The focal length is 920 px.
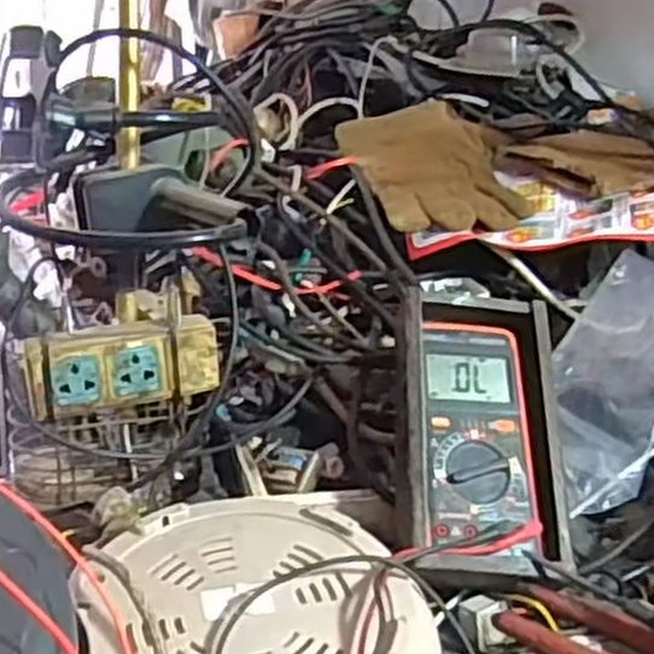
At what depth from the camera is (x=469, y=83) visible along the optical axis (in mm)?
1101

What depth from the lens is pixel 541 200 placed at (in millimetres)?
897

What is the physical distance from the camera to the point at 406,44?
1.08 meters

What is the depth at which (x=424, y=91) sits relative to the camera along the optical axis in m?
1.05

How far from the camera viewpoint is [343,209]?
0.89 metres

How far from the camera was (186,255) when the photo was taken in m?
0.74

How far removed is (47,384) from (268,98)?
59.1 cm

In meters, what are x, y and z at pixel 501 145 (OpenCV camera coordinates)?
(0.178, -0.186, 0.940)

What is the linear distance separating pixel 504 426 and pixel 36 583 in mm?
382

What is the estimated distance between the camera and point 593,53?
1.27m

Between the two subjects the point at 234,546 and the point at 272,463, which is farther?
the point at 272,463

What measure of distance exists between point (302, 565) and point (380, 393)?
0.19m

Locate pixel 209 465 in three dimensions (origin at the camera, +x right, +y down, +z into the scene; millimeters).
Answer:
(-93, 109, 725)

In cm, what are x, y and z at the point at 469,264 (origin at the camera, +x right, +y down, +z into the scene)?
(14.5, -6.3, 93.4)

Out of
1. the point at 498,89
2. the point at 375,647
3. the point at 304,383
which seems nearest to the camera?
the point at 375,647

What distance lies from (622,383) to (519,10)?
782 mm

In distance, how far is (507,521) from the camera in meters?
0.60

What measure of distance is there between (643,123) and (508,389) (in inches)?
19.50

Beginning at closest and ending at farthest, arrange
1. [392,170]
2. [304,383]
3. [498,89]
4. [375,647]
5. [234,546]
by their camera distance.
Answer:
[375,647]
[234,546]
[304,383]
[392,170]
[498,89]

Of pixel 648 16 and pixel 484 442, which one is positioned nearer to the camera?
pixel 484 442

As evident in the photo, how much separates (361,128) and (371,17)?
0.801 feet

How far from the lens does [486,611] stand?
1.889 ft

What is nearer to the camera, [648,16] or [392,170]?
[392,170]
